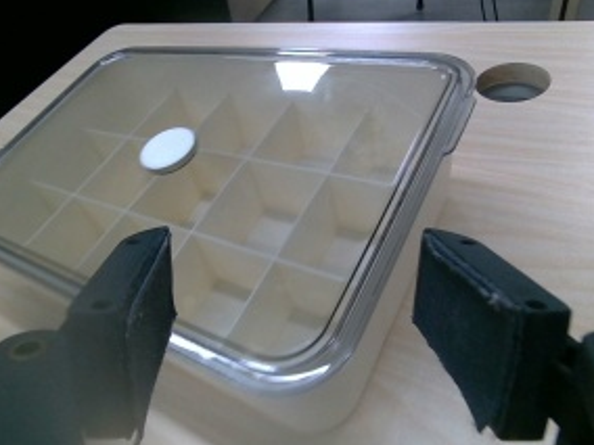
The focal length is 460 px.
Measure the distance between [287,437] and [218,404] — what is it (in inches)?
1.64

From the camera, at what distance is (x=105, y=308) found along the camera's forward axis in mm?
67

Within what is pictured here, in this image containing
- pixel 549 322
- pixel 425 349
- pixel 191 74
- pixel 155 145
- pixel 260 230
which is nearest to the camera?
pixel 549 322

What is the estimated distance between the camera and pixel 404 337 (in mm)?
243

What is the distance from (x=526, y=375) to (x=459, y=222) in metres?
0.222

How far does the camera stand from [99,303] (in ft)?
0.224

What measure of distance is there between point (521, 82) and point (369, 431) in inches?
11.91

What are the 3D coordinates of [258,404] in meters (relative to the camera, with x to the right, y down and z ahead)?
(-0.020, 0.091, 0.225)

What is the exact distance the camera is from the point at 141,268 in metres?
0.080

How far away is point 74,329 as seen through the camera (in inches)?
2.57

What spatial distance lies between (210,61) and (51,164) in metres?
0.149

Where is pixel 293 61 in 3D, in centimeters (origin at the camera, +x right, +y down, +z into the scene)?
(-0.3, -10.5, 29.8)

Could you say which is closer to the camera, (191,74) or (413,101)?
(413,101)

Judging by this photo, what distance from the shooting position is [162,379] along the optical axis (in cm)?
25.3

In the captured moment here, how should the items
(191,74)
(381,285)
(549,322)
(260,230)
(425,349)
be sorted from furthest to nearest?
(191,74) > (260,230) > (425,349) > (381,285) > (549,322)

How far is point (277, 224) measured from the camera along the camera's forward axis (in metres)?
0.306

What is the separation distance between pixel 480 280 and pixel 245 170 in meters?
0.221

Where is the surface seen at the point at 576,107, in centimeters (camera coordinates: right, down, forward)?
(18.6, -7.7, 32.4)

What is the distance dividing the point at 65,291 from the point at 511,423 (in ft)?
0.638

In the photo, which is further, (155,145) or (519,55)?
(519,55)

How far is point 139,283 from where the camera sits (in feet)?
0.248

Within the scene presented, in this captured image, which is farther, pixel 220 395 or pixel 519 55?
pixel 519 55

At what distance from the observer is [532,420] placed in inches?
2.94
